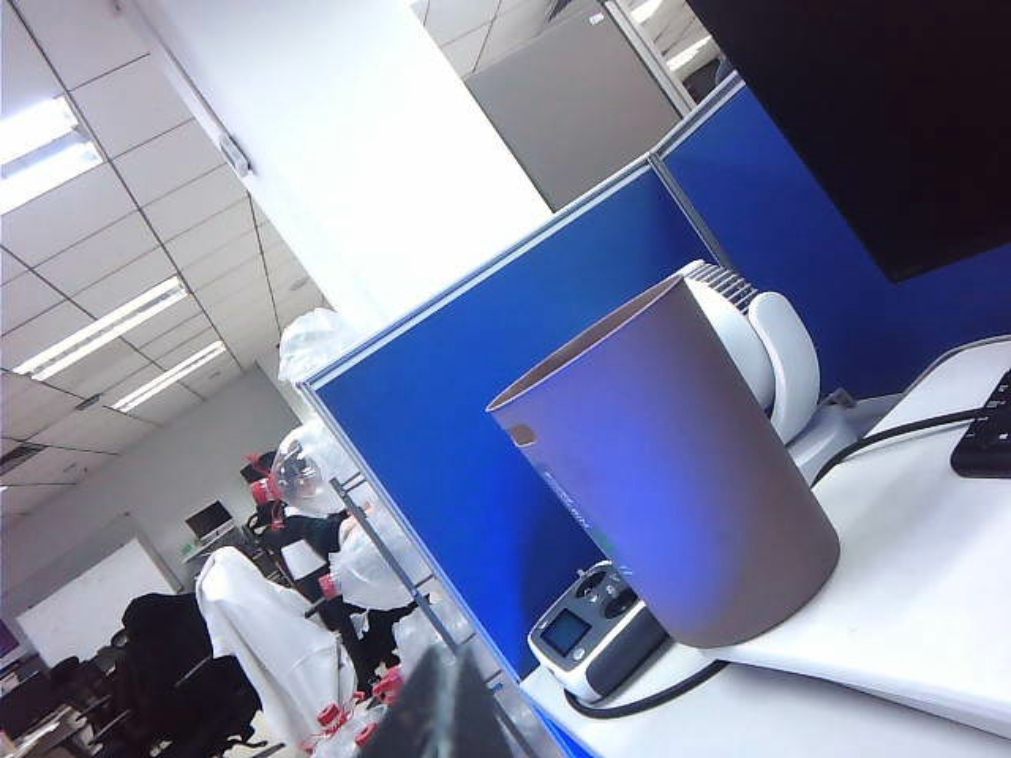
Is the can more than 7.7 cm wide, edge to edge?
Yes.
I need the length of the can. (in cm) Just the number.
29.8
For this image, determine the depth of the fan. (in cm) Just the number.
78.8
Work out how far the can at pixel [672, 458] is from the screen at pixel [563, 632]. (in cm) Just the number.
35.0
